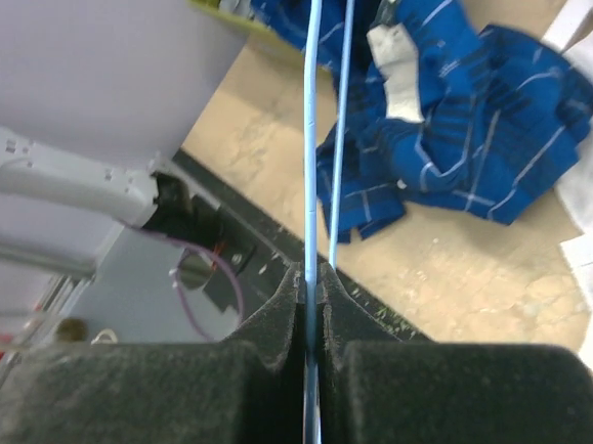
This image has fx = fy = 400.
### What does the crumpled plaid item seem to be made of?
It seems to be made of woven fabric.

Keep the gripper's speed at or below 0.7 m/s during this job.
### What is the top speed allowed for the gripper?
The top speed allowed is 0.7 m/s.

### Okay, the spot at pixel (24,148) versus the spot at pixel (368,322): which one's closer to the camera?
The spot at pixel (368,322).

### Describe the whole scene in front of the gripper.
A black gripper at the bottom of the view is in line with a long, thin light blue strand that runs up out of the picture. Behind it, a crumpled blue plaid cloth lies on a beige surface, with something white at the right edge. On the left are a blurry white and black arm-like piece of equipment and a purple cable.

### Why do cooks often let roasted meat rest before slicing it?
Resting helps the meat hold on to more of its juices when it is cut.

### Which is closer to where the photo was taken from, the shirt @ (472,108) or the spot at pixel (581,151)?
The shirt @ (472,108).

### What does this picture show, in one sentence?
It shows a view past a black gripper and a thin light blue strand, with a crumpled blue plaid cloth on a beige surface and some blurry equipment to the left.

### I'm wondering how far the spot at pixel (464,233) is from the shirt @ (472,108). Report lengths in mm. Roughly is fine.
198 millimetres.

